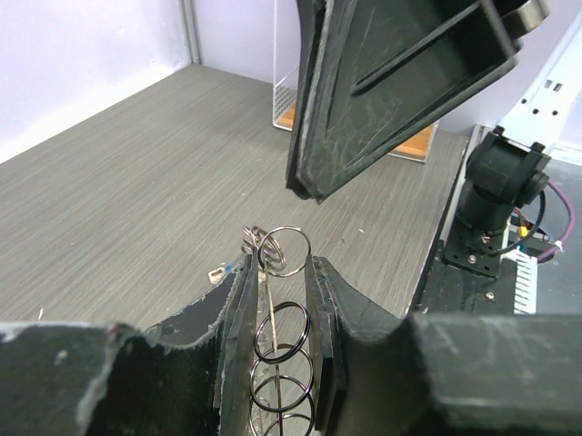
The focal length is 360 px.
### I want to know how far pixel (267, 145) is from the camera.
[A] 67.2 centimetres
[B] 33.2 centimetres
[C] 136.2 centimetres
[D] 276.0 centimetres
A

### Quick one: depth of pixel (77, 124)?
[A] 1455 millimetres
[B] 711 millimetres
B

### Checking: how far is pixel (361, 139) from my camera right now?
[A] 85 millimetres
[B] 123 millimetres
B

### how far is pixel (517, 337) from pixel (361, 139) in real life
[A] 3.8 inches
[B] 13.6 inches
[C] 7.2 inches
A

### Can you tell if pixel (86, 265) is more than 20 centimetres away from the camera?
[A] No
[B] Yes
B

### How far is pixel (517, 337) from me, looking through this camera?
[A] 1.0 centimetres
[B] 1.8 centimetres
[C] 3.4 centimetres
C

